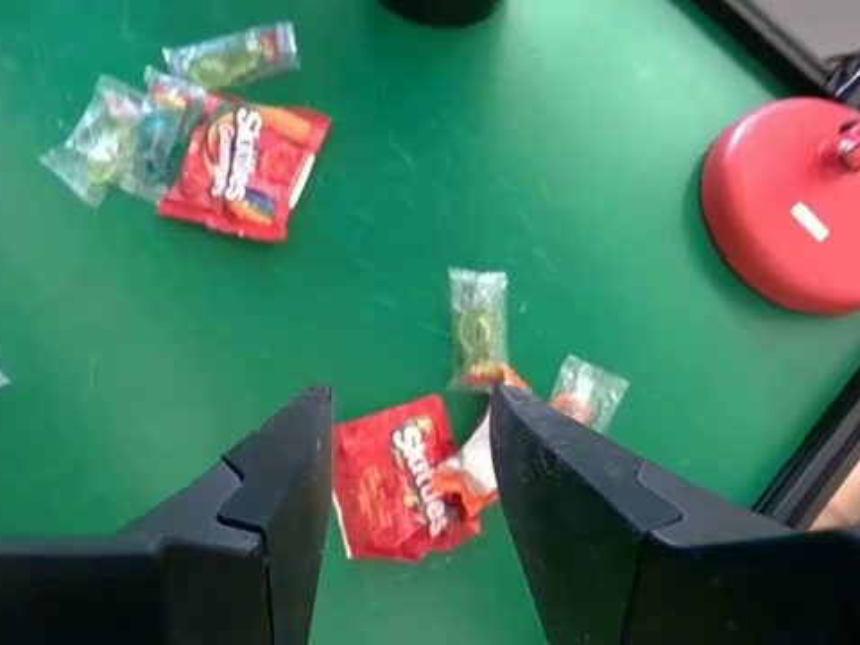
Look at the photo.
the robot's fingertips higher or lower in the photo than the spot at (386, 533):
higher
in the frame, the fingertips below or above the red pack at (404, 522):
above
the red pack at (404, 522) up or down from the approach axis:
down
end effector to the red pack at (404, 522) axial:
15.4 centimetres
